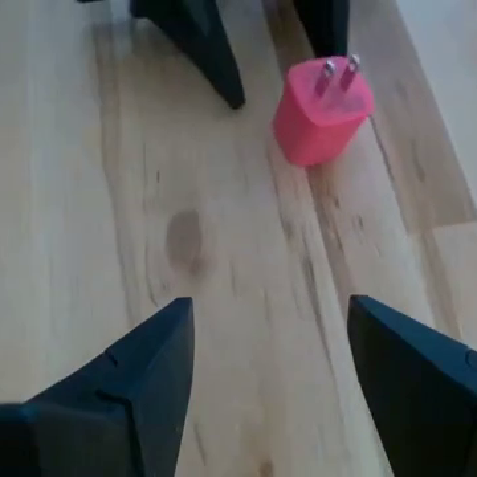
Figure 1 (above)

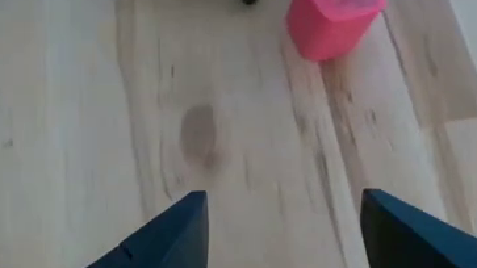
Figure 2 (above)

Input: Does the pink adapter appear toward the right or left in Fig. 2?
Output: Right.
